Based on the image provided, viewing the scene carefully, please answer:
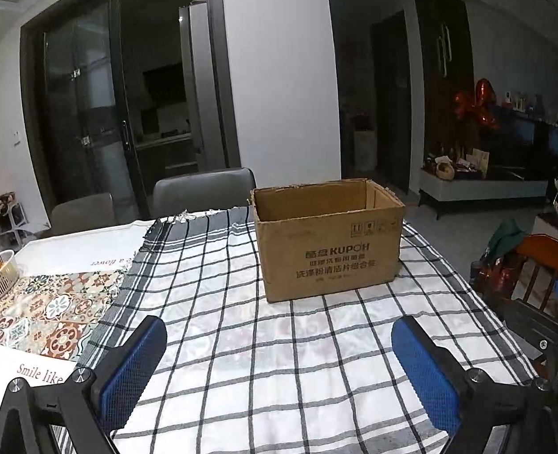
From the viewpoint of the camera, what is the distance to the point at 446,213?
7.635ft

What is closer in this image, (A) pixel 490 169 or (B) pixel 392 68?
(A) pixel 490 169

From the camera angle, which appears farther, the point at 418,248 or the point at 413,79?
the point at 413,79

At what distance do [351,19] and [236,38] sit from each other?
278.9 centimetres

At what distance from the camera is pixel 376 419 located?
0.787 ft

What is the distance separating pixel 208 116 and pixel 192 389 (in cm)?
157.6

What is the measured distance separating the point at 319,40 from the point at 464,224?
6.489 feet

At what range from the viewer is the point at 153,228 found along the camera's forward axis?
787 mm

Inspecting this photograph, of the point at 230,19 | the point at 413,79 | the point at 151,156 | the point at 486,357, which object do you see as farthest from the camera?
the point at 151,156

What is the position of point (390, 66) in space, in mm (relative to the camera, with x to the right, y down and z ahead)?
(1315, -1929, 2657)

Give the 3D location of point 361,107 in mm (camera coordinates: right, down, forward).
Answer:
(1151, -1693, 3466)

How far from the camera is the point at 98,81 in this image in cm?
130.9

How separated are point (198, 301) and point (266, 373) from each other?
0.203 metres

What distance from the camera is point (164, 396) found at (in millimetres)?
286

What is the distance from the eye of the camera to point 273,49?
1278 mm

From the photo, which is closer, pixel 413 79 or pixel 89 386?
pixel 89 386

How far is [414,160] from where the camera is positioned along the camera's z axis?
2586 mm

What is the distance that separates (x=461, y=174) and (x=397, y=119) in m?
1.097

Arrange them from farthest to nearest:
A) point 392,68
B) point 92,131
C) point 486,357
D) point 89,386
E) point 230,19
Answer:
point 392,68 > point 92,131 > point 230,19 > point 486,357 > point 89,386

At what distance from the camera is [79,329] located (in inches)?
15.65

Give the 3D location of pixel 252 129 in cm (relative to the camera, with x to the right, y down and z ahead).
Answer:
(-15.2, -55.7, 148.0)

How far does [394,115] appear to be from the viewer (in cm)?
287.5

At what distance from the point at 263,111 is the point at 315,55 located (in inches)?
17.55
